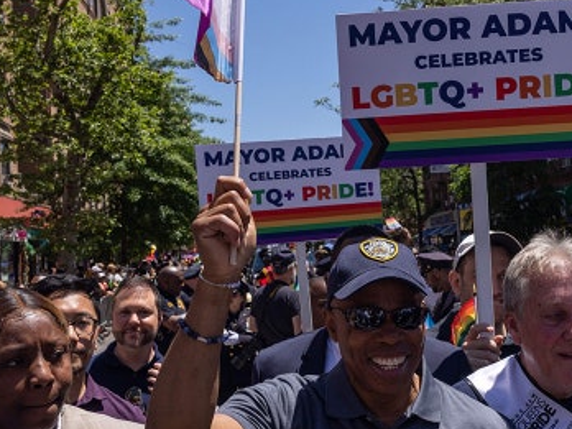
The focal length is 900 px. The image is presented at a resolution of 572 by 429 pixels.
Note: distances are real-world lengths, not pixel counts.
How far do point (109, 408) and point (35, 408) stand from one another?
1.08 metres

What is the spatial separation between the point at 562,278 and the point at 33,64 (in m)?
17.7

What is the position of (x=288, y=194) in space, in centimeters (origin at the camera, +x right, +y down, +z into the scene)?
(2, -17, 780)

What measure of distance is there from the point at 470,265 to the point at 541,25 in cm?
130

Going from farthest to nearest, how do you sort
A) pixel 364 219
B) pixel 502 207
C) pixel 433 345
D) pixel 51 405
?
pixel 502 207
pixel 364 219
pixel 433 345
pixel 51 405

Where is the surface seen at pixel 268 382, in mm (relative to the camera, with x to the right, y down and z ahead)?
(-46, 449, 2404)

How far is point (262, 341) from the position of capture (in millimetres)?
7245

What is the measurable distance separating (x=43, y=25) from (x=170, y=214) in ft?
55.9

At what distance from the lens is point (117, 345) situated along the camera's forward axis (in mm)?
4744

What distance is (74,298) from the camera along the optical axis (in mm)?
4210

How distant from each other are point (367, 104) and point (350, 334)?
7.11 ft

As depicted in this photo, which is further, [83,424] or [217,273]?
[83,424]

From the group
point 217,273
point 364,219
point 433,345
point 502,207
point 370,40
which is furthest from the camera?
point 502,207

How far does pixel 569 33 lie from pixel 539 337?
2.09m

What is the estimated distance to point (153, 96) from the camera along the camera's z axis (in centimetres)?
2241

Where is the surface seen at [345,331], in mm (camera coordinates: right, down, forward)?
(158, 307, 2361)

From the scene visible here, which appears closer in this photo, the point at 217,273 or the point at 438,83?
the point at 217,273

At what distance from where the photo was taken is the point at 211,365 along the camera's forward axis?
6.50ft

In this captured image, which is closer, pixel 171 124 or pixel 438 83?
pixel 438 83

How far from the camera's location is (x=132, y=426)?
2.93 metres

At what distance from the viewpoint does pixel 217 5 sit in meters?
3.43

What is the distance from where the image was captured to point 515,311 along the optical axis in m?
2.93

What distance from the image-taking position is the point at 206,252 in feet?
6.69
